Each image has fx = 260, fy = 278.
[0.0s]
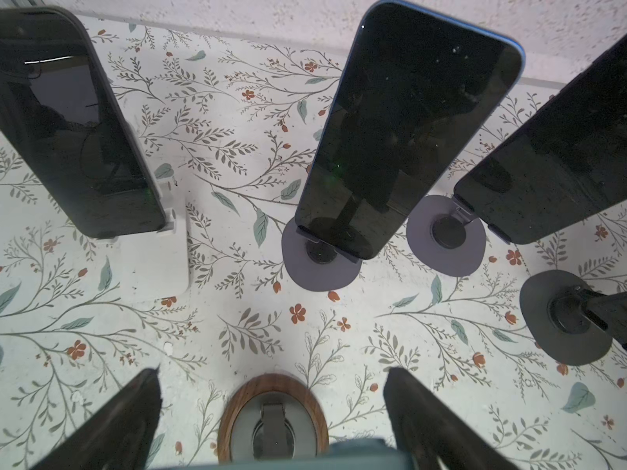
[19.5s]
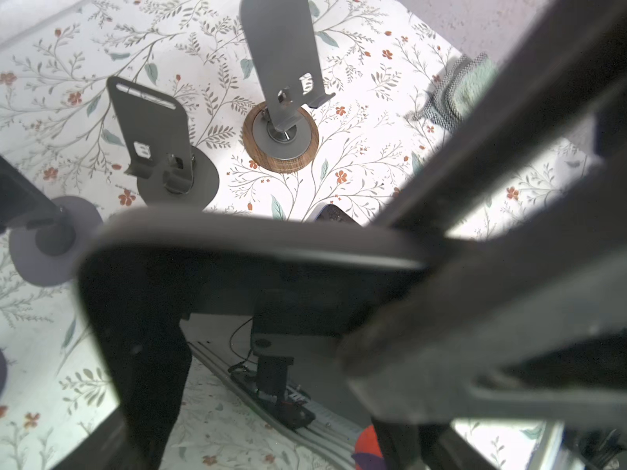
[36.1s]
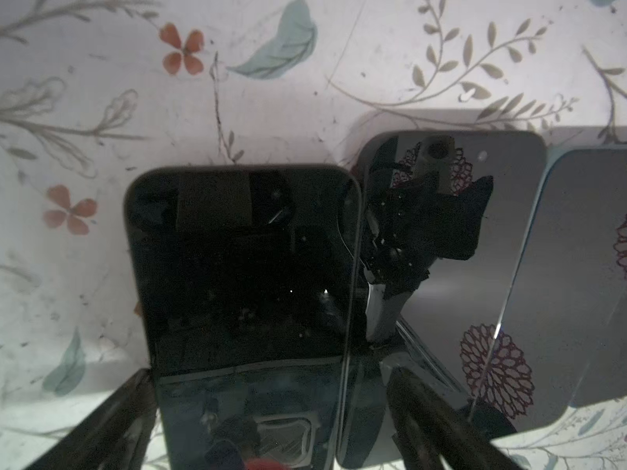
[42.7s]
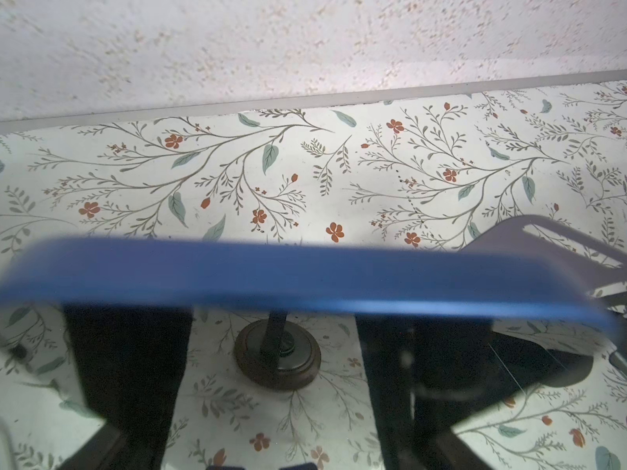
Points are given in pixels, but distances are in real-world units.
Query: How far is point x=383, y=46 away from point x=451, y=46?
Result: 90 mm
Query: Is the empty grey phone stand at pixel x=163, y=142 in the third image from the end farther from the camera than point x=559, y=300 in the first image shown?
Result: no
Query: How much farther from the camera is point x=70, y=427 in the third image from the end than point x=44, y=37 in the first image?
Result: 77 mm
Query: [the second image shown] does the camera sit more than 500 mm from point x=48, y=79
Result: no
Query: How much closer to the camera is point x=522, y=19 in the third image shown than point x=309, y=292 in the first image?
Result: 162 mm
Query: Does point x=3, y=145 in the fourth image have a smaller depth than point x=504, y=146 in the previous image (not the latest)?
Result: no
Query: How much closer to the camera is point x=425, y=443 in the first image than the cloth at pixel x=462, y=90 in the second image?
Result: 305 mm
